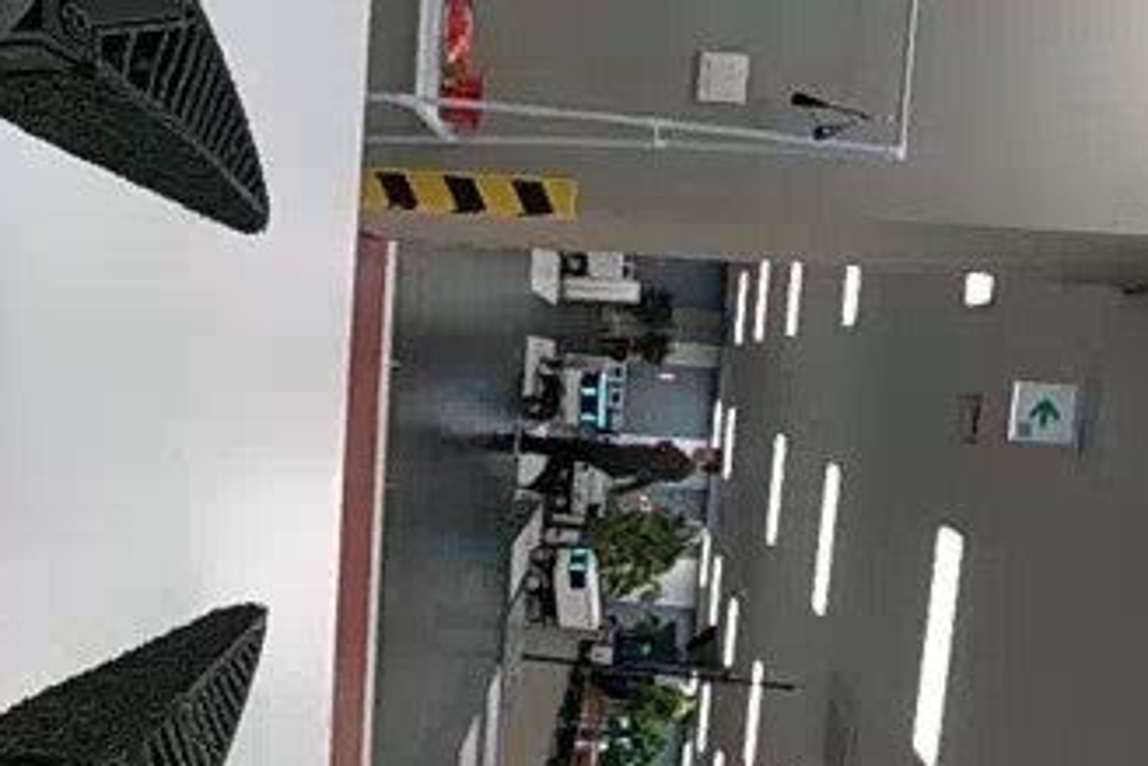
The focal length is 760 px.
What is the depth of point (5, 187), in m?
0.241
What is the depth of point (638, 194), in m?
2.004
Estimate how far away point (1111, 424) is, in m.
2.678
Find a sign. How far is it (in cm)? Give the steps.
Pixel: (1044, 400)
Opposite edges: (1013, 414), (1076, 414)
Size in the image = 1076 - 1013 = 63 px
True size ≈ 22.4 cm
Depth = focal length * true size / size in the image = 760 * 22.4 / 63 = 270.2 cm
